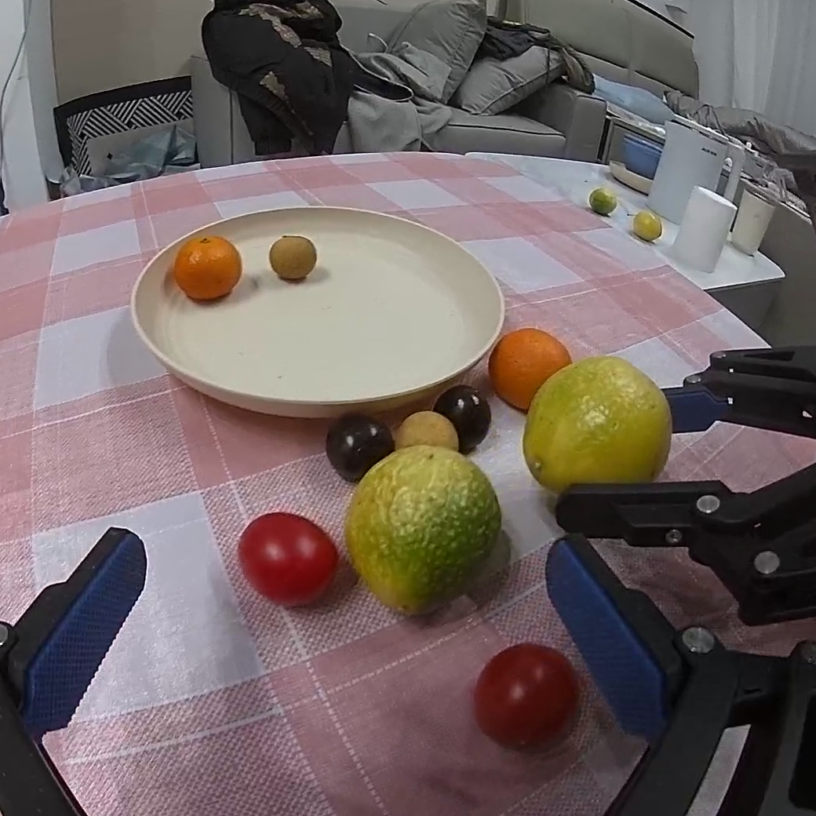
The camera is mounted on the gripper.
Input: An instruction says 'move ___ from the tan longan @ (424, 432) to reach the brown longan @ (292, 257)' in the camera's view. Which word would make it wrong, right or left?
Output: Right.
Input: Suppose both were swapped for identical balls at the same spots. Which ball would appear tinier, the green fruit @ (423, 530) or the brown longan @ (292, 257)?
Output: The brown longan.
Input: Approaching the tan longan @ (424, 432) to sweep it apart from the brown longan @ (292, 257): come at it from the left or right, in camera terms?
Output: Left.
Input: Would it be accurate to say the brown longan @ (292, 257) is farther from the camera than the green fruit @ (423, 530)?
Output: Yes.
